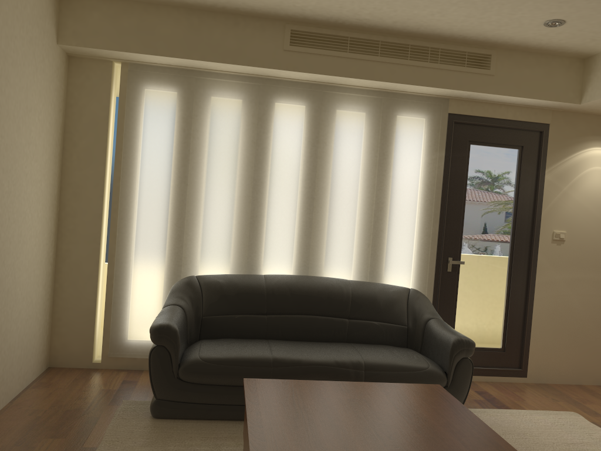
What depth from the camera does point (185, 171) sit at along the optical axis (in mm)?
4443

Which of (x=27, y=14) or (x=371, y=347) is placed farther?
(x=371, y=347)

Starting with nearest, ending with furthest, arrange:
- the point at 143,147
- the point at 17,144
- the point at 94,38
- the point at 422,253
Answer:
the point at 17,144
the point at 94,38
the point at 143,147
the point at 422,253

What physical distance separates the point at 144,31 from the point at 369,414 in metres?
3.28

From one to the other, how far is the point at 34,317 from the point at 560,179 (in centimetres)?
474

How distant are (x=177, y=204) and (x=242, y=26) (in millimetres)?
1551

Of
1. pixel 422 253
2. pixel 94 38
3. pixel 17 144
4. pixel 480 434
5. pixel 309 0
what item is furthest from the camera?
pixel 422 253

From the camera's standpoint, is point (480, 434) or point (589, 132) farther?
point (589, 132)

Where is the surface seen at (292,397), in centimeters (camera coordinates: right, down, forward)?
(-4, 91, 276)

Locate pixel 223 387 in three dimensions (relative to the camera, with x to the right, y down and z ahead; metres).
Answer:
(-0.52, 1.10, 3.53)

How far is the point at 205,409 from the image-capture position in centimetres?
351

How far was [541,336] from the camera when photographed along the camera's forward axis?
4.97 m

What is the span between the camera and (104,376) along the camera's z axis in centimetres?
424

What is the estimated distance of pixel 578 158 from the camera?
495cm

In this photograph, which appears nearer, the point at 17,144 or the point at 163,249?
the point at 17,144

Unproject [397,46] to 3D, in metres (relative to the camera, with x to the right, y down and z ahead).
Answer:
(0.83, -1.53, 4.46)

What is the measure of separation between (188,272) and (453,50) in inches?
116

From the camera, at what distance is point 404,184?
4.71m

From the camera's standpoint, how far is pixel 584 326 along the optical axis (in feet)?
16.5

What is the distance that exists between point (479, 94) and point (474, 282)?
1.72 meters

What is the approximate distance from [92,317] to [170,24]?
8.18 feet

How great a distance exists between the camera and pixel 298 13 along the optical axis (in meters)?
4.05

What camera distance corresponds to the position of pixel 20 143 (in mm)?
3451
